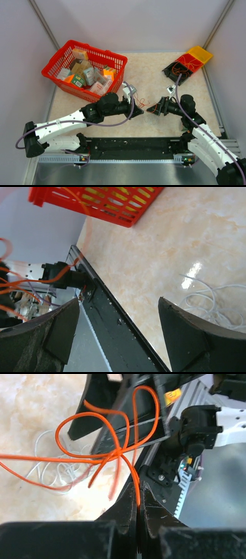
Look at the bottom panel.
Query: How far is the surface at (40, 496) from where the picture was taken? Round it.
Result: about 35 cm
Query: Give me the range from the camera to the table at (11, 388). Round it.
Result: about 38 cm
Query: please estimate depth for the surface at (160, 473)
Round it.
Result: about 45 cm
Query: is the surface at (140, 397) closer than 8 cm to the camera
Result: no
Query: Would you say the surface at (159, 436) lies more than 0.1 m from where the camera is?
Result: yes
